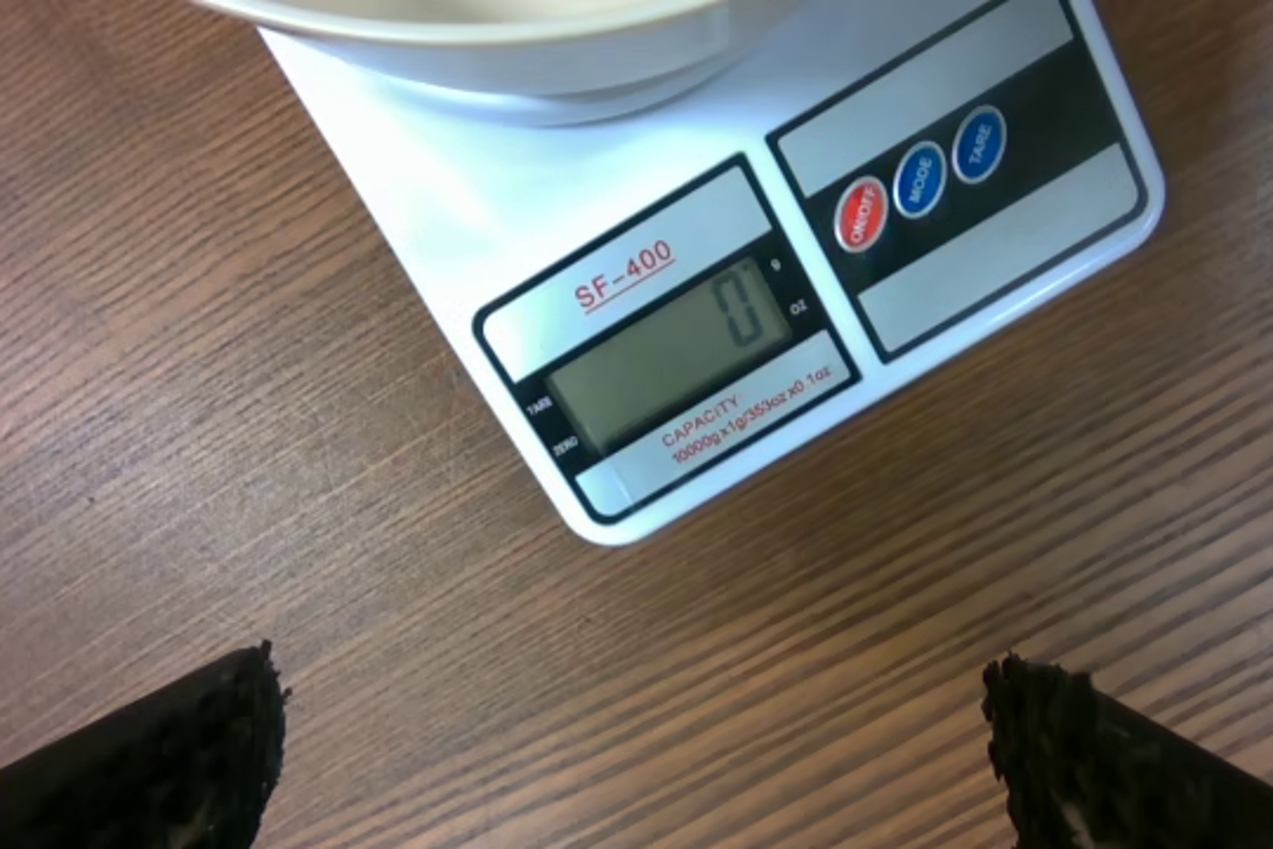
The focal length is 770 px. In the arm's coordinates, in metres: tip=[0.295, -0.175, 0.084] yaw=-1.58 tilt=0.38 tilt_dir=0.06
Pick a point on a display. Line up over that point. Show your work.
Display: pixel (717, 326)
Spot straight below the gripper: (662, 536)
Error right in the image ≈ 0.012 m
Error up in the image ≈ 0.049 m
Image right, in the arm's axes = (cos(yaw), sin(yaw)) = (cos(-1.58), sin(-1.58)) = (-0.009, -1.000)
Image up, in the arm's axes = (-sin(yaw), cos(yaw)) = (1.000, -0.009)
Move = error right * image right + error up * image up = 0.012 * (-0.009, -1.000) + 0.049 * (1.000, -0.009) = (0.049, -0.012) m
Target = tip + move = (0.295, -0.175) + (0.049, -0.012) = (0.344, -0.187) m
Length of the move = sqrt(0.049^2 + (-0.012)^2) = 0.050 m
Already lined up (within 0.02 m)? 0.050 >= 0.02, so no
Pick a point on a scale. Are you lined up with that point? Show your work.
Scale: pixel (708, 262)
Spot straight below the gripper: (662, 536)
Error right in the image ≈ 0.009 m
Error up in the image ≈ 0.063 m
Image right, in the arm's axes = (cos(yaw), sin(yaw)) = (cos(-1.58), sin(-1.58)) = (-0.009, -1.000)
Image up, in the arm's axes = (-sin(yaw), cos(yaw)) = (1.000, -0.009)
Move = error right * image right + error up * image up = 0.009 * (-0.009, -1.000) + 0.063 * (1.000, -0.009) = (0.063, -0.010) m
Target = tip + move = (0.295, -0.175) + (0.063, -0.010) = (0.358, -0.185) m
Length of the move = sqrt(0.063^2 + (-0.010)^2) = 0.064 m
Lined up (within 0.02 m)? 0.064 >= 0.02, so no
